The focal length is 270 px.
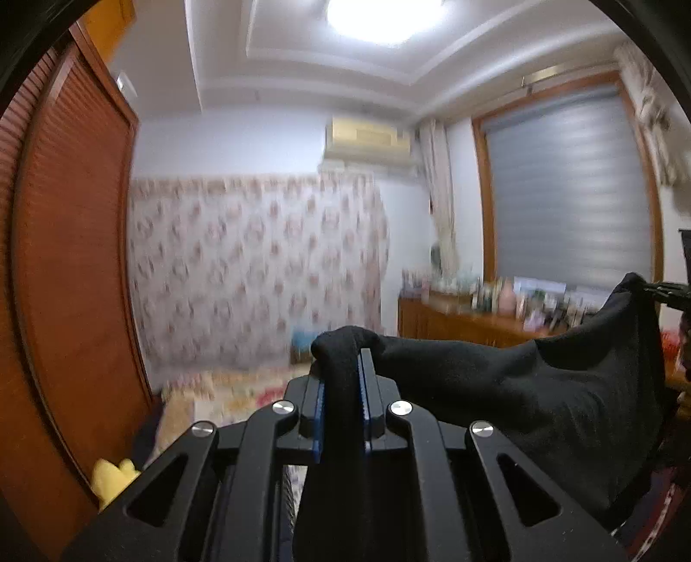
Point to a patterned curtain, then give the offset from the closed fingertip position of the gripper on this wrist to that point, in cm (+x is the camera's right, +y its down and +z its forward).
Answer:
(255,268), offset (-68.4, -18.3, 187.3)

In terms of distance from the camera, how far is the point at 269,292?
207.2 centimetres

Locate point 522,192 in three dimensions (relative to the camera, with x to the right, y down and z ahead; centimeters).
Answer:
(138.2, -73.3, 160.3)

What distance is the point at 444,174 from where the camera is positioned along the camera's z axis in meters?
2.144

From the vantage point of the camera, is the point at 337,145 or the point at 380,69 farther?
the point at 337,145

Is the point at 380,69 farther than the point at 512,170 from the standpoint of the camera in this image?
No

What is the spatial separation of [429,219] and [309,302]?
1467 mm

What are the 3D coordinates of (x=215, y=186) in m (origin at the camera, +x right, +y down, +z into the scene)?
(-0.988, -0.789, 1.791)

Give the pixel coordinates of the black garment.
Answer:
(539, 389)

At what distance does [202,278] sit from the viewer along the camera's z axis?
1.837 metres

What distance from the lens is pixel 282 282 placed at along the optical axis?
6.908 ft

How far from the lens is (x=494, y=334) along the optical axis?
1.501 meters

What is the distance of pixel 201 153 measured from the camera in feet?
5.632

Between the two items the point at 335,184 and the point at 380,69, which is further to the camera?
the point at 335,184

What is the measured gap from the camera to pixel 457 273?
222.7cm

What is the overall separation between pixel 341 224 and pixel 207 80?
1.667 m

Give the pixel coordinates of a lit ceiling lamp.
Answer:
(384, 19)

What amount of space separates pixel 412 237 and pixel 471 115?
53.12 inches

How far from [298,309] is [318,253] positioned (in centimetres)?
49.1

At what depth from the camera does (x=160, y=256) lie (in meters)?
1.673

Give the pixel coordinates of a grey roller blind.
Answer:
(569,185)
